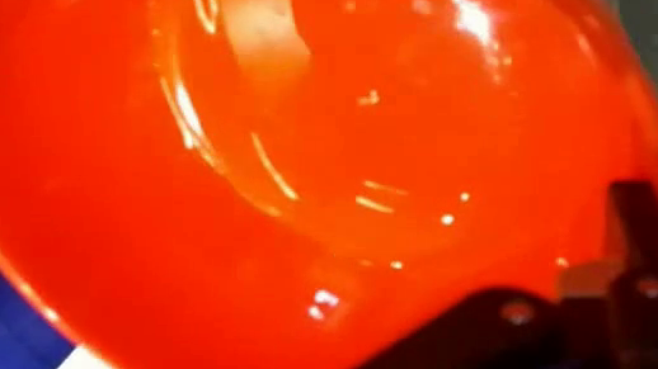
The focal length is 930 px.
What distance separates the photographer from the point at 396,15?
177mm

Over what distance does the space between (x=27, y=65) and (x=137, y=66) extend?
21 mm

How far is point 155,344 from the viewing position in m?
0.198

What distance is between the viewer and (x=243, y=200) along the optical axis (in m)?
0.210

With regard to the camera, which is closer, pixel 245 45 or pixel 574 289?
pixel 574 289

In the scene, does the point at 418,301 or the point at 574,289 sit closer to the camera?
the point at 574,289

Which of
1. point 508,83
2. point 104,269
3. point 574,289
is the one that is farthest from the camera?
point 104,269

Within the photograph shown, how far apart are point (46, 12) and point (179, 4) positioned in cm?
2.4

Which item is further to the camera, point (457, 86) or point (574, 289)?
point (457, 86)

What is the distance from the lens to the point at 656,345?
0.105 meters

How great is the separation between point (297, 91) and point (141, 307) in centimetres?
5.4

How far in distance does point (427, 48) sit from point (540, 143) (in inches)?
1.14

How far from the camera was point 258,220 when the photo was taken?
0.211m

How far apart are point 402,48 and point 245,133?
42 millimetres

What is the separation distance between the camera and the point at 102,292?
19.7cm

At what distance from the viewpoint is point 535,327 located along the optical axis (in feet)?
0.371

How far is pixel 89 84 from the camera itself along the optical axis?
7.59 inches

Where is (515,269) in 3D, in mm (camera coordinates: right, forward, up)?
(39, 195, -18)

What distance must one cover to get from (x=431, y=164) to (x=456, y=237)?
0.058ft

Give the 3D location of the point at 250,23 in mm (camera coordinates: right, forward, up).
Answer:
(-15, 189, 32)

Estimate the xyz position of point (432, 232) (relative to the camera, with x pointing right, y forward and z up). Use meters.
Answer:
(0.023, 0.203, -0.011)

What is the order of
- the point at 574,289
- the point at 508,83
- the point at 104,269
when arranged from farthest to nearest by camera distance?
the point at 104,269, the point at 508,83, the point at 574,289

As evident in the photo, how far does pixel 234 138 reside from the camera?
205 mm
